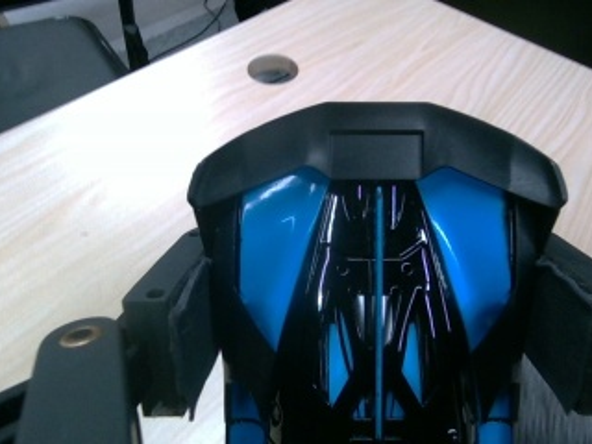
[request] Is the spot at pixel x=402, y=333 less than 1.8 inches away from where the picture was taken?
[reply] no
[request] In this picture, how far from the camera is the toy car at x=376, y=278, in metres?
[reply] 0.070
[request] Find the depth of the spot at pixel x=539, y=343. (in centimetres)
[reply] 7.0
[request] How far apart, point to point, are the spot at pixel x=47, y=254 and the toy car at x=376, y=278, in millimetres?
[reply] 265
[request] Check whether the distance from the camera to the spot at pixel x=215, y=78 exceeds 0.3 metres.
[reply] yes
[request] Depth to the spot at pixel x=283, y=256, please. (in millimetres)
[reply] 72
